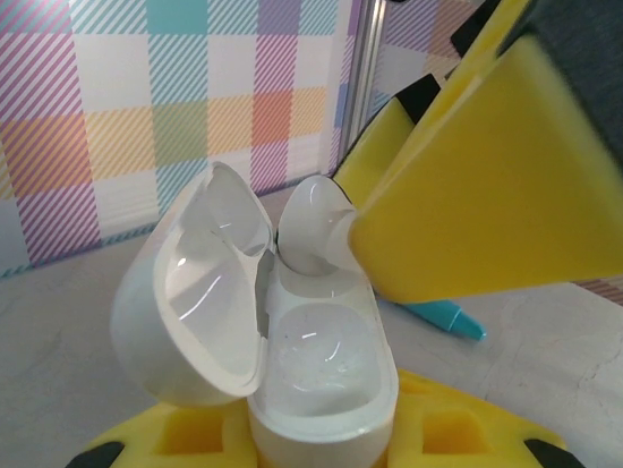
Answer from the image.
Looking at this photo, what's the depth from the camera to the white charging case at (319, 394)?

6.2 cm

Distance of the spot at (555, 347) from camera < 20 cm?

no

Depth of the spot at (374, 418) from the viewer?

5.7 cm

